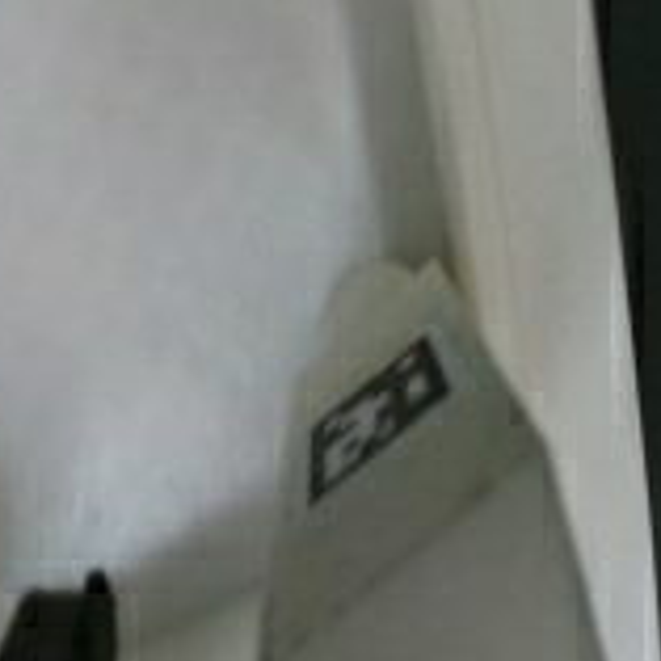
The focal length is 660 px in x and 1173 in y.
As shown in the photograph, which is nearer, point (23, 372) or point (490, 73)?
point (490, 73)

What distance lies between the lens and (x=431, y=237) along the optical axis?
0.14 metres

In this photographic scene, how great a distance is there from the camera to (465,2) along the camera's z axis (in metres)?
0.11

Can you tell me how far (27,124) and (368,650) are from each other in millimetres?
109

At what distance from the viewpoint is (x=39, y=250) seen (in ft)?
0.47

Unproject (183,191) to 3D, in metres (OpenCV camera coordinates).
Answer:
(-0.032, -0.017, 0.143)

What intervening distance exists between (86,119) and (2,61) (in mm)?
18

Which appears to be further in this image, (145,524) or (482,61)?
(145,524)

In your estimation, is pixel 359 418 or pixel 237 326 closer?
pixel 359 418

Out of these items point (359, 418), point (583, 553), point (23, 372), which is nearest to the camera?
point (359, 418)

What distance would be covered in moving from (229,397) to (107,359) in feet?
0.09

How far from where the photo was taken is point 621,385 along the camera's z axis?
12.3 centimetres

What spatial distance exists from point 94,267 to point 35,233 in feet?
0.04

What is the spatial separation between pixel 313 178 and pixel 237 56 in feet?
0.07

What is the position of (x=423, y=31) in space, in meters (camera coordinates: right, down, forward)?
(0.019, -0.034, 0.131)

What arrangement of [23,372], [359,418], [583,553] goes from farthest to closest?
[23,372], [583,553], [359,418]

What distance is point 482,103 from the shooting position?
116mm

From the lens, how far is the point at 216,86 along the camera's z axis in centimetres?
14.1

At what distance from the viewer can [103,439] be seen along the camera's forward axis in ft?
0.49

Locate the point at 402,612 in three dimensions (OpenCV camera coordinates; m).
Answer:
(0.007, 0.016, 0.066)

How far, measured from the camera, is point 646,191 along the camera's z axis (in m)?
0.15

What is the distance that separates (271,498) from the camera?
0.15 m

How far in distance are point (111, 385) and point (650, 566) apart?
0.11 metres
